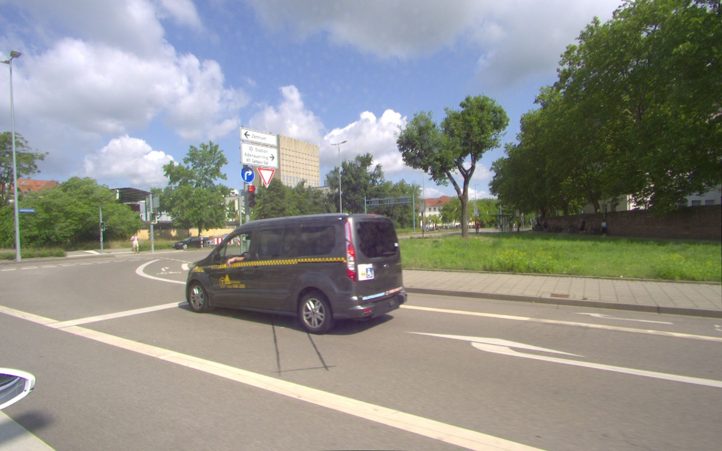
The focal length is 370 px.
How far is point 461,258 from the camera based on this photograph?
1409 centimetres

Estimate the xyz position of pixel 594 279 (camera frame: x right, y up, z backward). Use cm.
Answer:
(619, -119, -979)

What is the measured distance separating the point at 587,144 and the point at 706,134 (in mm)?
10171

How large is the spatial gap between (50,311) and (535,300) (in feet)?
33.2

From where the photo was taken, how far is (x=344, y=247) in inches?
213

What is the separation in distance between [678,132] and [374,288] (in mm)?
25699

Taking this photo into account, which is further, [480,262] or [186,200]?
[186,200]

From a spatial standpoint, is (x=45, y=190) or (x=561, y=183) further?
(x=45, y=190)

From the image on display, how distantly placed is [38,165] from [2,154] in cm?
454

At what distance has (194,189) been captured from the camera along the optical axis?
2245 inches

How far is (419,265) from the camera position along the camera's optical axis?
42.0ft

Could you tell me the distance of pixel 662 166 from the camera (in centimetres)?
2337

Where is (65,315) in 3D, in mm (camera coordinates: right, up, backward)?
(-5697, -1541, -7095)

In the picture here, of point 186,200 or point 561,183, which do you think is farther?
point 186,200

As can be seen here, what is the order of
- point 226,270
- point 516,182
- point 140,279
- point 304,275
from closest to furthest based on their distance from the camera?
1. point 304,275
2. point 226,270
3. point 140,279
4. point 516,182

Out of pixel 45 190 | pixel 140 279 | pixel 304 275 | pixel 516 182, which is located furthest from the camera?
pixel 516 182

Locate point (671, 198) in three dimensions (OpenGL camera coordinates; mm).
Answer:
(23389, 2469, -27874)

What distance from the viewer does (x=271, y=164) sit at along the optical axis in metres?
14.7

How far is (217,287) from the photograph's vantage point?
22.9ft

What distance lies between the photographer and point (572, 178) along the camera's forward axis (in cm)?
4073

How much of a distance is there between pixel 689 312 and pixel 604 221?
34029 mm

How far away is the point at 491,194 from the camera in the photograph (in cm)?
6607

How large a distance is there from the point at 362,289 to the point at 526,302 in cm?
442
